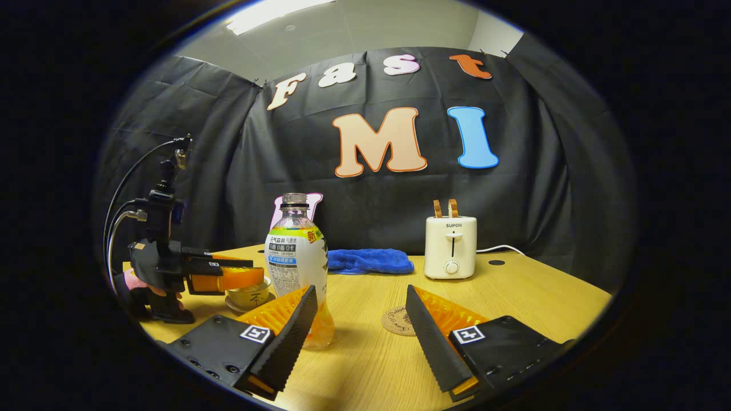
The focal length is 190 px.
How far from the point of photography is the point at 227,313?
0.200m

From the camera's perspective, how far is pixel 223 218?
3.307ft

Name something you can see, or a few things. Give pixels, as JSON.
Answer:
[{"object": "ceiling panel", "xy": [268, 14]}, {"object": "wooden table", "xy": [531, 297]}]

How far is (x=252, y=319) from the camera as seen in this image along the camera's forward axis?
75 mm

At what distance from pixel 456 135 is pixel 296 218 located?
0.696 meters

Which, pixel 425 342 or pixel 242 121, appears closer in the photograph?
pixel 425 342

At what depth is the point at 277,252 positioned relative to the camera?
147 millimetres

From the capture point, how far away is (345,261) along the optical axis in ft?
1.628

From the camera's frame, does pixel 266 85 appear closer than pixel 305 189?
No

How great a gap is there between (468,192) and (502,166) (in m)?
0.186

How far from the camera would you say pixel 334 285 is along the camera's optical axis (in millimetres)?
394

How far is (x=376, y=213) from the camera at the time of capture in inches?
28.99

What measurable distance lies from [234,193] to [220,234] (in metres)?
0.339

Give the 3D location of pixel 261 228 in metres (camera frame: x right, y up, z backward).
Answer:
(-0.605, -0.119, -0.955)

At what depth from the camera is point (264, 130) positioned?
3.373 ft

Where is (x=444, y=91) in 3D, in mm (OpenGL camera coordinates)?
(356, 612, -615)

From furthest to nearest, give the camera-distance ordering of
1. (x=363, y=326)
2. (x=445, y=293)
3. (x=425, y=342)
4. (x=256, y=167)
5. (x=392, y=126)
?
(x=256, y=167), (x=392, y=126), (x=445, y=293), (x=363, y=326), (x=425, y=342)

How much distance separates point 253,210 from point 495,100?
1.464 m
